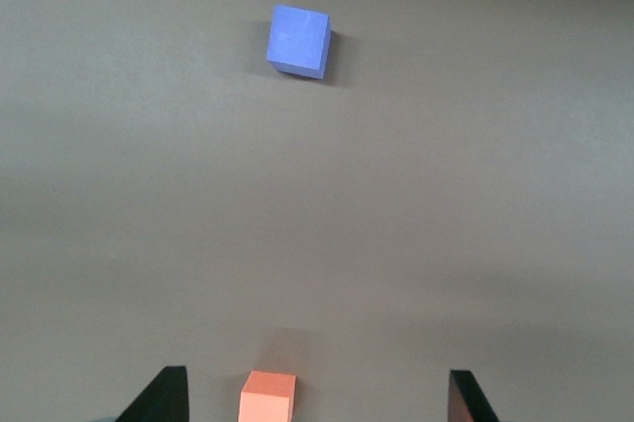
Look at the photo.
After a horizontal flip of this photo, the orange block at x=268, y=392 would be on which side of the gripper: left or right?
Right
If grasping right here misses the orange block at x=268, y=392, was the gripper too far to the left or right in the camera view?
Right
